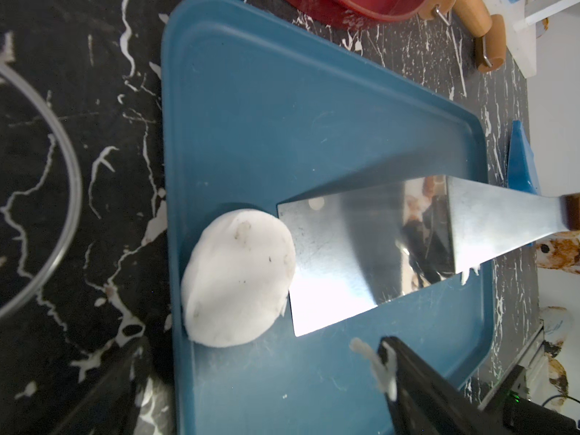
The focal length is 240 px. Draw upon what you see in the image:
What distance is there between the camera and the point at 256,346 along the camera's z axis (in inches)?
4.94

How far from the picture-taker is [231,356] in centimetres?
11.7

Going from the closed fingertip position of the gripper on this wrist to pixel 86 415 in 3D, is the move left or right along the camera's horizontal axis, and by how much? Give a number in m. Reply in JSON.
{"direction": "left", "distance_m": 0.042}

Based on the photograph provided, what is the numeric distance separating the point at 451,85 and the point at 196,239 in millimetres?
335

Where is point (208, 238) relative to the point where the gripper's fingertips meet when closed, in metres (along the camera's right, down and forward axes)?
(-0.027, -0.040, 0.010)

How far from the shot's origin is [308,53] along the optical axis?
149mm

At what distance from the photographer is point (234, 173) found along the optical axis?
119 mm

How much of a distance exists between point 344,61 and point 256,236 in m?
0.128

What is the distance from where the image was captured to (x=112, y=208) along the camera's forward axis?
9.0 centimetres

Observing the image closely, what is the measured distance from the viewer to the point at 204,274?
0.102m

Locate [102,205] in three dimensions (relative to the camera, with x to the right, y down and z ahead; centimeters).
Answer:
(-7.3, -0.4, 8.8)

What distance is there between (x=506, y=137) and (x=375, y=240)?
0.417m

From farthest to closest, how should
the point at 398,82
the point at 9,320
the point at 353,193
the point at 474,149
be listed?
the point at 474,149 → the point at 398,82 → the point at 353,193 → the point at 9,320

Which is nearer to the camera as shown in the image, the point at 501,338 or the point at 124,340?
the point at 124,340

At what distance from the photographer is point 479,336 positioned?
32.5cm

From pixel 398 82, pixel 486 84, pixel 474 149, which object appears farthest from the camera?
pixel 486 84

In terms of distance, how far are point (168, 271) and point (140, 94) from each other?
0.238ft

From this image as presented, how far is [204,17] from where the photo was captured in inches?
4.29

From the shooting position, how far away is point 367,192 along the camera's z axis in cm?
17.2

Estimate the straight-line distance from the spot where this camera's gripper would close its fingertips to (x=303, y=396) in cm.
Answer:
7.1

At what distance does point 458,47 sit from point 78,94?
0.396 m

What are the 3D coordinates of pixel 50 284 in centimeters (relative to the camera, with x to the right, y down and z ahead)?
(-8.5, 2.2, 7.8)

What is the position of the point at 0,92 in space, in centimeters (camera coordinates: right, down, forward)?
(-9.6, -3.9, 7.0)

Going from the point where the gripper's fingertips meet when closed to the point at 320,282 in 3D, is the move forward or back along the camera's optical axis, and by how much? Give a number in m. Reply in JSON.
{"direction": "forward", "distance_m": 0.056}

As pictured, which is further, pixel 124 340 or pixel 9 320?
pixel 124 340

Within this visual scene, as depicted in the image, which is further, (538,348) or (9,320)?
(538,348)

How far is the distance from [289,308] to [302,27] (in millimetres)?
164
